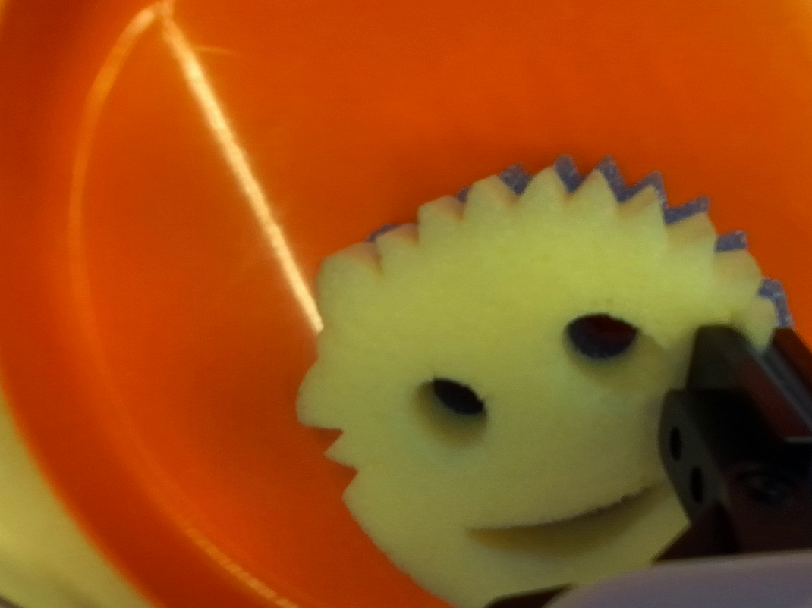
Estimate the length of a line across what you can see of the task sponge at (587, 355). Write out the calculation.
Physical span ≈ 9.6 cm
Opposite edges: (347, 487), (756, 263)
Apparent span = √((756 - 347)² + (487 - 263)²) = 466 px
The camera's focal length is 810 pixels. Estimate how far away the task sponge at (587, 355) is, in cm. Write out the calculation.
Depth = focal length · physical span / apparent span = 810 · 9.6 / 466 = 16.7 cm
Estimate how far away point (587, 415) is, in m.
0.161
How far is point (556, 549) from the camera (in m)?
0.178
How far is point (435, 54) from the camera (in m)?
0.186
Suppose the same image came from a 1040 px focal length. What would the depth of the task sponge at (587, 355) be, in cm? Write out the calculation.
Depth = focal length · physical span / apparent span = 1040 · 9.6 / 466 = 21.4 cm
